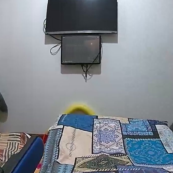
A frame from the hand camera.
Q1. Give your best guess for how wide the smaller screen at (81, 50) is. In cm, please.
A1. roughly 38.8 cm

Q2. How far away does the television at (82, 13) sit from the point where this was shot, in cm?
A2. roughly 141.4 cm

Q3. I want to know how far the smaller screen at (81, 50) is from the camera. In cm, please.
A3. roughly 147.2 cm

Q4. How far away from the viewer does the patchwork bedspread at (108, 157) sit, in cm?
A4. roughly 63.5 cm

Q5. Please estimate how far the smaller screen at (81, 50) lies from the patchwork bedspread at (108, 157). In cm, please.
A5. roughly 111.9 cm

